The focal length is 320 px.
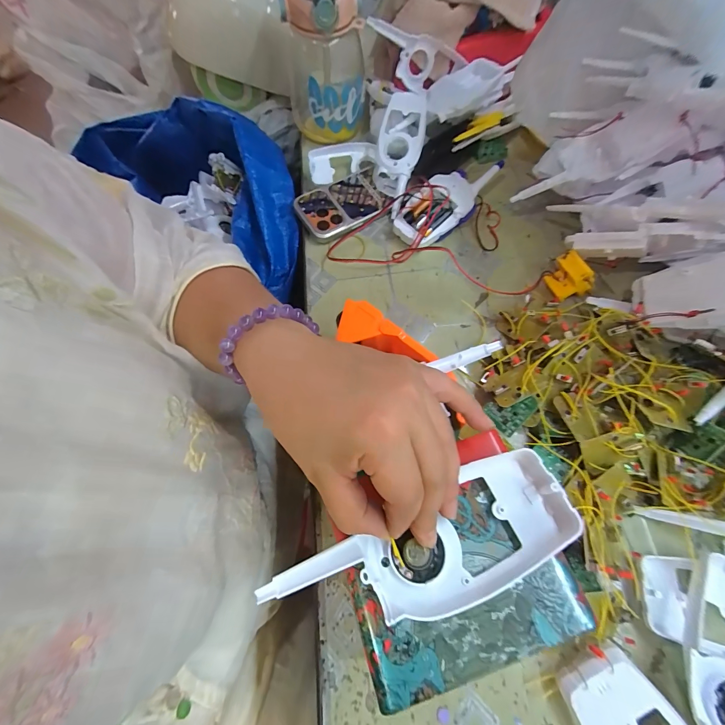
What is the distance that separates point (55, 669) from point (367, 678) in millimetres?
185

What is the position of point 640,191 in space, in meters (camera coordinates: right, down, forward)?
(0.279, -0.172, 0.325)

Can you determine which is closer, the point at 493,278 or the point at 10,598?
the point at 10,598

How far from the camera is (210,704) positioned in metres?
0.246

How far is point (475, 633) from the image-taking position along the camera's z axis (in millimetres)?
163

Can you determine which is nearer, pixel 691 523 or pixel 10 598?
pixel 10 598

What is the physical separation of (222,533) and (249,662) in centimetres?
19.2

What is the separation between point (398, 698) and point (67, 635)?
0.153 m

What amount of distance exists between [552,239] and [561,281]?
81 millimetres

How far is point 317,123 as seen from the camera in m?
0.477

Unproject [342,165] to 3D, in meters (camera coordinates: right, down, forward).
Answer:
(-0.029, -0.291, 0.478)

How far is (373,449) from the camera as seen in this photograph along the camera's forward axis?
132 mm

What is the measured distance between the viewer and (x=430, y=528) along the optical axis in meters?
0.165

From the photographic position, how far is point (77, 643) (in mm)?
146

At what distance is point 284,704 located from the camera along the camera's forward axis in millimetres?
316

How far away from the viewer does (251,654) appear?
1.092ft

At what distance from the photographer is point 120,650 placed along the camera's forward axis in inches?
6.35

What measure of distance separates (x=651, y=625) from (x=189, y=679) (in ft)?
1.109

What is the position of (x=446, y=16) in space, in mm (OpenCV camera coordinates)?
(109, -452, 423)

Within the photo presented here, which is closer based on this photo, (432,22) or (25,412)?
(25,412)

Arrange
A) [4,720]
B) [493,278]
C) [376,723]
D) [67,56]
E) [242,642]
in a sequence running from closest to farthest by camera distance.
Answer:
[4,720]
[376,723]
[242,642]
[493,278]
[67,56]

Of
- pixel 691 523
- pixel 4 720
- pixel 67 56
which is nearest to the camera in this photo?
pixel 4 720

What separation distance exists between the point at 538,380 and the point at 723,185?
249mm
